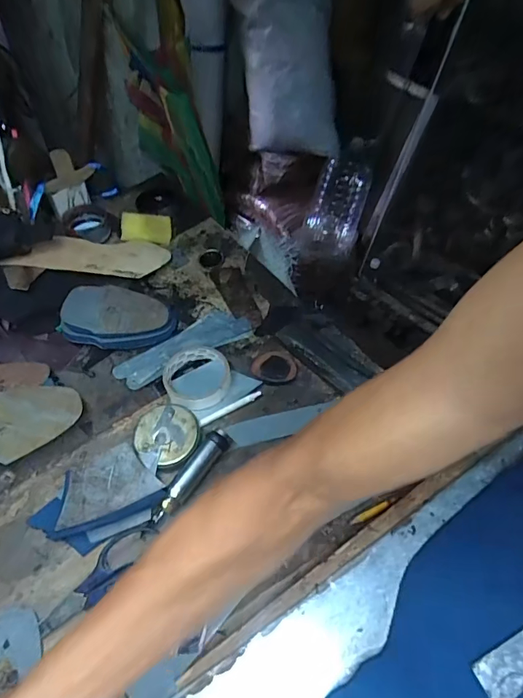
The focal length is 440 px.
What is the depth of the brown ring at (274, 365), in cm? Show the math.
Opposite edges: (250, 368), (297, 368)
Physical span parallel to the image plane ≈ 6.2 cm
Span in pixels = 297 - 250 = 47 px
Depth = focal length · physical span / span in pixels = 440 · 6.2 / 47 = 58.0 cm
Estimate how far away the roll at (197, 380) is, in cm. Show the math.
Opposite edges: (161, 377), (232, 377)
Physical span parallel to the image plane ≈ 9.2 cm
Span in pixels = 232 - 161 = 71 px
Depth = focal length · physical span / span in pixels = 440 · 9.2 / 71 = 57.0 cm
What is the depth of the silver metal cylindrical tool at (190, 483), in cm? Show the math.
Opposite edges: (224, 433), (152, 523)
Physical span parallel to the image plane ≈ 13.0 cm
Span in pixels = √((224 - 152)² + (523 - 433)²) = 115 px
Depth = focal length · physical span / span in pixels = 440 · 13.0 / 115 = 49.7 cm
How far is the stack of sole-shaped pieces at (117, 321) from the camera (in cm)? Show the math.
Opposite edges: (61, 306), (175, 331)
Physical span parallel to the image plane ≈ 17.1 cm
Span in pixels = √((175 - 61)² + (331 - 306)²) = 117 px
Depth = focal length · physical span / span in pixels = 440 · 17.1 / 117 = 64.3 cm
